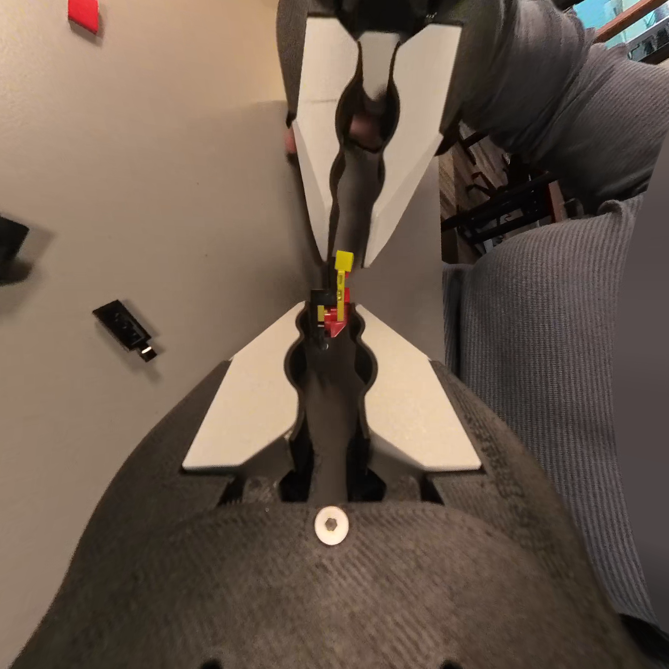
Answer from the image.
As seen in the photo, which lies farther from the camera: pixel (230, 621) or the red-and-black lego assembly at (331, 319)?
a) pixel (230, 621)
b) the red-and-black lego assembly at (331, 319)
b
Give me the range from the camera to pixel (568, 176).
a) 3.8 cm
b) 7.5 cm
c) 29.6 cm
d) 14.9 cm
c
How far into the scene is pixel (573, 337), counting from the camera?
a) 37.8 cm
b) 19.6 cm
b
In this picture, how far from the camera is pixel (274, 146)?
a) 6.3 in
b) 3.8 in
a
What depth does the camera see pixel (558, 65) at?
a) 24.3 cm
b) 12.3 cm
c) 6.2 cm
a
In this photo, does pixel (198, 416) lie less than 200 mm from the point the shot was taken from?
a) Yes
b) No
a
